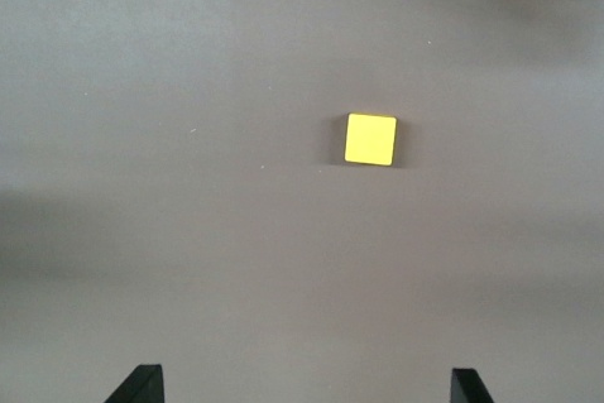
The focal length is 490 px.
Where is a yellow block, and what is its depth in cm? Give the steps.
Location: (370, 132)
Edges: (368, 164), (373, 115)
Size in the image = √((373 − 368)² + (164 − 115)²) = 49 px
True size ≈ 5.1 cm
Distance = focal length × true size ÷ size in the image = 490 × 5.1 ÷ 49 = 51.0 cm
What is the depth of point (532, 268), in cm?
58.4
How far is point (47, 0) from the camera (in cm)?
54.1
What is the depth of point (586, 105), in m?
0.540
